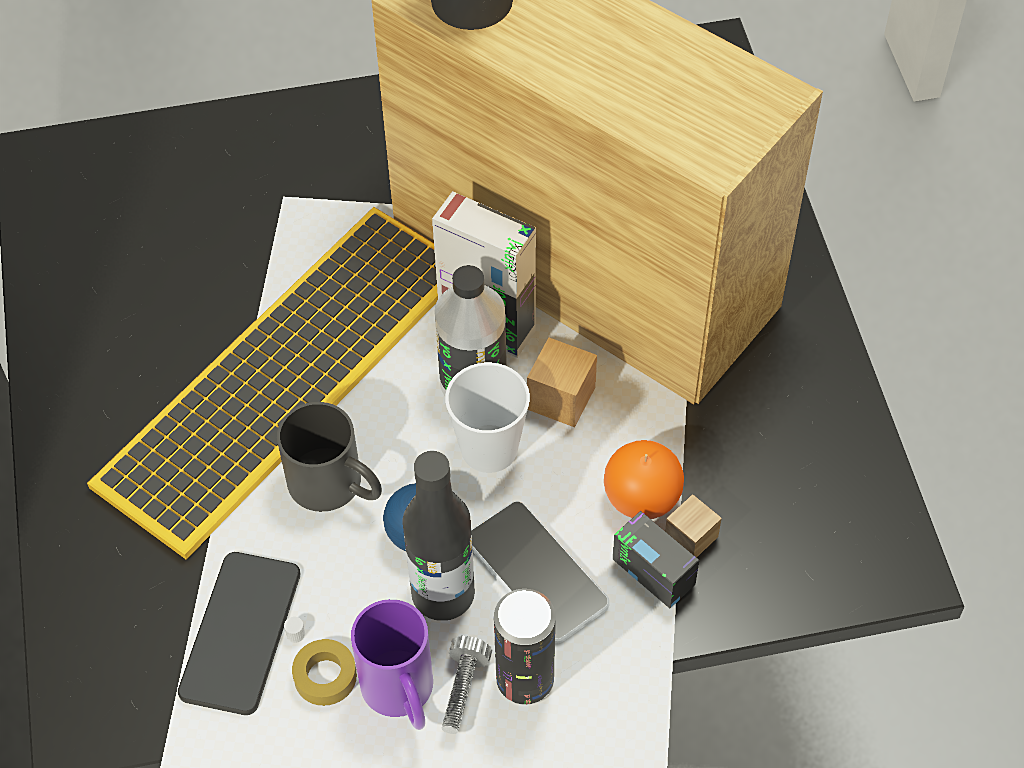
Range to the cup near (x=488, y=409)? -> 1.79 meters
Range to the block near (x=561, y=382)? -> 1.77 meters
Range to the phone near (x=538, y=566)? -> 1.71 meters
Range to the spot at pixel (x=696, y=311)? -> 1.70 meters
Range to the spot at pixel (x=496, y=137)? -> 1.71 meters
